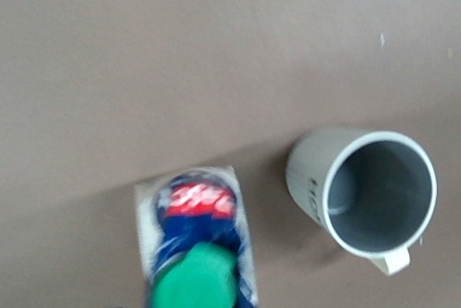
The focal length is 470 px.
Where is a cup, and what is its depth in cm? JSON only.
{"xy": [365, 182], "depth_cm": 39.7}
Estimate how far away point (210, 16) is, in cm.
35.3
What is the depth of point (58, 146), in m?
0.34
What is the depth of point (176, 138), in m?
0.36
